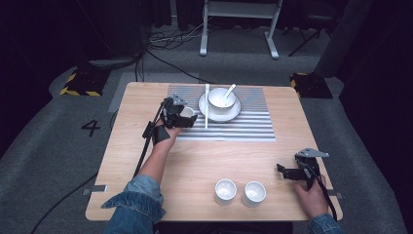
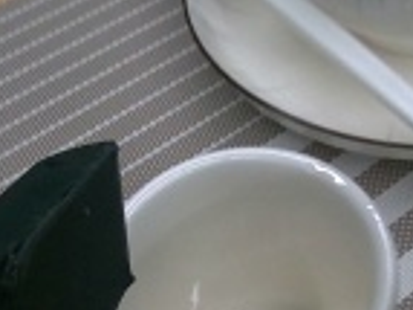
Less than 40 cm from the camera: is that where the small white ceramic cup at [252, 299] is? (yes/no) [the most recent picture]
Yes.

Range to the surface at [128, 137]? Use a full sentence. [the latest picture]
The image puts the surface at [128, 137] at a depth of 25.4 cm.

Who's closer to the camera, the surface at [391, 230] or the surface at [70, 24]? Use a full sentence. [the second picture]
Of the surface at [70, 24] and the surface at [391, 230], the one nearer the lens is the surface at [391, 230].

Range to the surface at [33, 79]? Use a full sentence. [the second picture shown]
The z-distance from the camera to the surface at [33, 79] is 28.3 cm.

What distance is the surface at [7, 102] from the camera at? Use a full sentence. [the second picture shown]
From where the picture was taken, the surface at [7, 102] is about 27.7 cm away.

